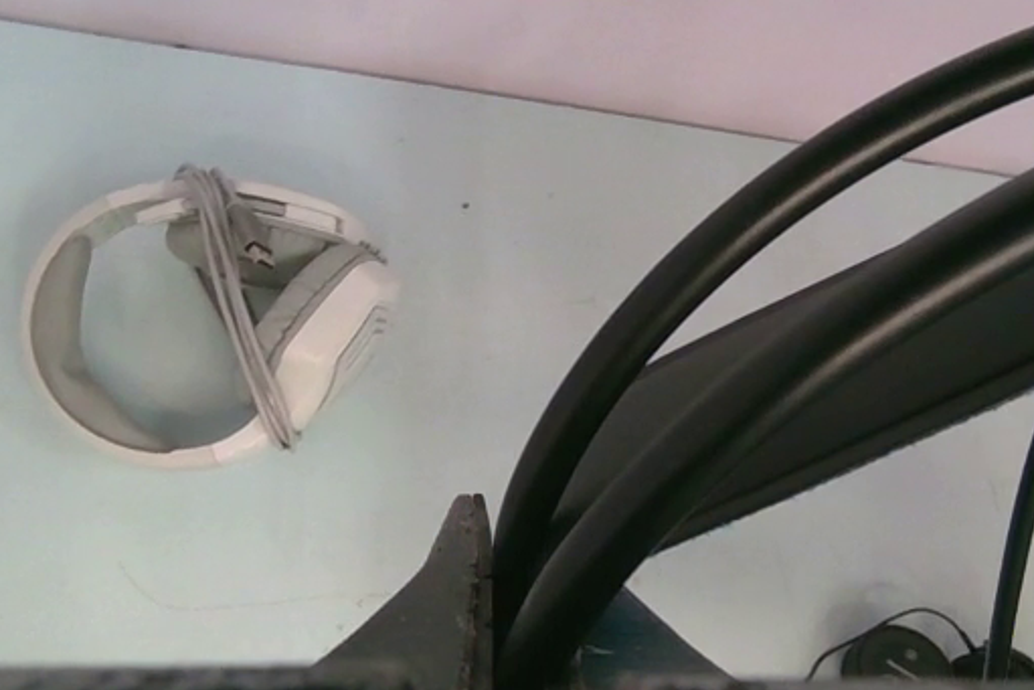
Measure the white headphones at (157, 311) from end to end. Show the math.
True size ≈ 19.2 cm
Edge pixels: (29, 280), (363, 363)
Apparent size = √((363 − 29)² + (363 − 280)²) = 344 px
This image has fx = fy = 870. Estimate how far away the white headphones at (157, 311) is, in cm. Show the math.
Depth = focal length × true size / apparent size = 870 × 19.2 / 344 = 48.6 cm
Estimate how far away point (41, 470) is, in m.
0.503
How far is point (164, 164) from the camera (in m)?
0.592
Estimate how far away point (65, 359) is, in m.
0.490
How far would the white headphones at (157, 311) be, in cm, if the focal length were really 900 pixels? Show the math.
Depth = focal length × true size / apparent size = 900 × 19.2 / 344 = 50.2 cm
